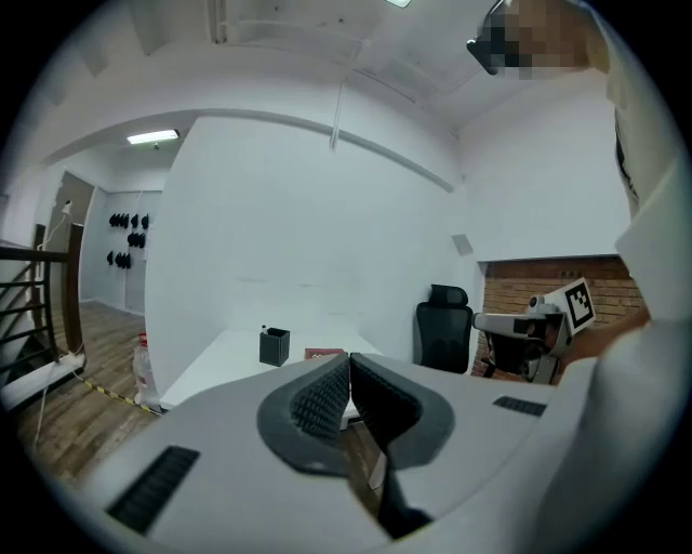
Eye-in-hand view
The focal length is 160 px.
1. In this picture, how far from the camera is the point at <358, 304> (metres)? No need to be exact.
1.01m
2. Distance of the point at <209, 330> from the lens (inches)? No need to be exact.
28in
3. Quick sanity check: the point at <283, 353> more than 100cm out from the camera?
No
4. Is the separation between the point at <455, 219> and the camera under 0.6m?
No
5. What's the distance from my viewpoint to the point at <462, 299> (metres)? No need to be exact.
1.11m
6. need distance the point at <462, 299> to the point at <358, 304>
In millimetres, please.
826mm
